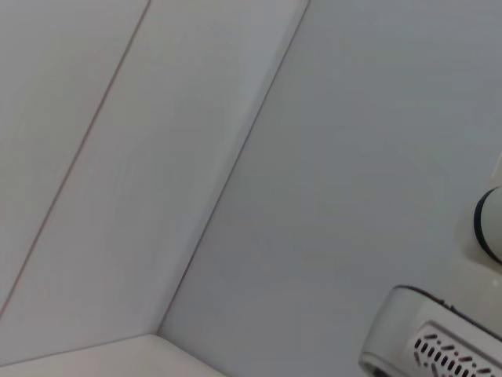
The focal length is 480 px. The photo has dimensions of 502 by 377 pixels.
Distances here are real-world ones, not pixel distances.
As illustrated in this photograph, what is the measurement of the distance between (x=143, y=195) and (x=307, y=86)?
1.137ft

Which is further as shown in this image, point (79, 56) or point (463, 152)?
point (463, 152)

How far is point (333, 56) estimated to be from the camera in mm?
783

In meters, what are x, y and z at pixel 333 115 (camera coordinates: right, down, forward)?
(0.141, -0.120, 0.770)

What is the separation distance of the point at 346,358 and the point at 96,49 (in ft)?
1.798

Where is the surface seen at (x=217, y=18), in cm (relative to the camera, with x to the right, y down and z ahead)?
(-3.5, -21.1, 58.9)

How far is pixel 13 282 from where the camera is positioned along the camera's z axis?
1.526 ft

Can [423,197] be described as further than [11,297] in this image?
Yes

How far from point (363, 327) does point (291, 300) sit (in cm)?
11.4

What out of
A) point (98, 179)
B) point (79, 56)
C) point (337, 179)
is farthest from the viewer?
point (337, 179)

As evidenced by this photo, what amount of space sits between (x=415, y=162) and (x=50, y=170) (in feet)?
1.695

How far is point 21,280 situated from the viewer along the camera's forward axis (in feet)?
1.550

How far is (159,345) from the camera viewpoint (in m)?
0.770

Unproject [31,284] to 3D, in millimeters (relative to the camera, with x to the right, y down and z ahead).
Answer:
(-217, 95, 487)

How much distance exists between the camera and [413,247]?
27.81 inches

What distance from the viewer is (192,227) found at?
77.2cm

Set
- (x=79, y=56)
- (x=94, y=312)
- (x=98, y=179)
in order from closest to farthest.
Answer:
(x=79, y=56), (x=98, y=179), (x=94, y=312)

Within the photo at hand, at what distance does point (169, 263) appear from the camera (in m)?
0.752

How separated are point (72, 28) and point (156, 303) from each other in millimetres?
481

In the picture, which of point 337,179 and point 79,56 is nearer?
point 79,56

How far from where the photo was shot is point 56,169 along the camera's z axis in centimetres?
45.3

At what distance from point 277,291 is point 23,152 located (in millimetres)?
465

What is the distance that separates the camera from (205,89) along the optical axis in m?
0.632
